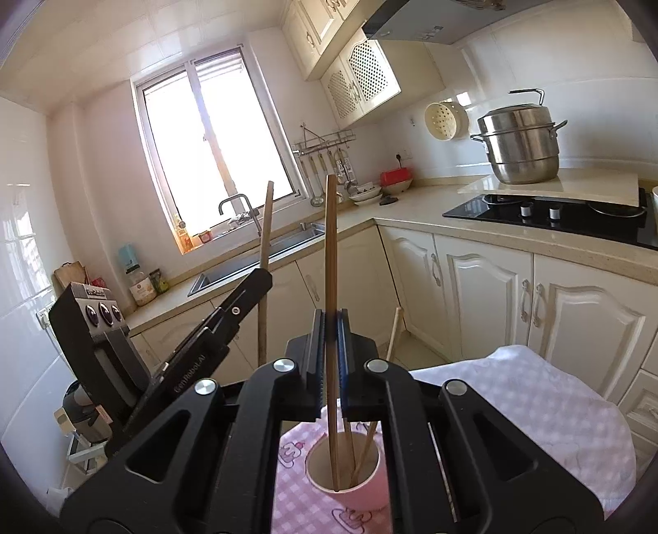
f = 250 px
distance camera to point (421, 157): 1.50 metres
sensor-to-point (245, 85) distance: 1.49 metres
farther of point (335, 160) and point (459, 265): point (335, 160)
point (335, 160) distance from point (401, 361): 1.35 metres
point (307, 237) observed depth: 1.40 metres
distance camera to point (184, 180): 1.47 metres
